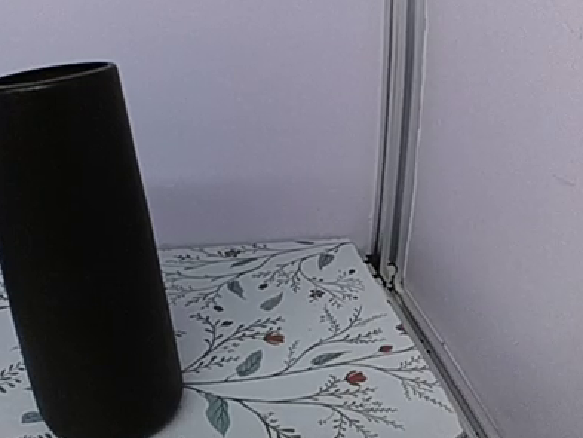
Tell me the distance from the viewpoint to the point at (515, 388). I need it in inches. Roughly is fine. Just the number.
13
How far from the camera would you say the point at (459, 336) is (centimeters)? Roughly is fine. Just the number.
41
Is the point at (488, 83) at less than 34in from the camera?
Yes
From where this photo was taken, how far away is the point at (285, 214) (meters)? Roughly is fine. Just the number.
0.53
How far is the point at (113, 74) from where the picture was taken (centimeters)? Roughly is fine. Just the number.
22
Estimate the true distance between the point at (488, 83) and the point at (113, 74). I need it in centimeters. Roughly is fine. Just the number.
27
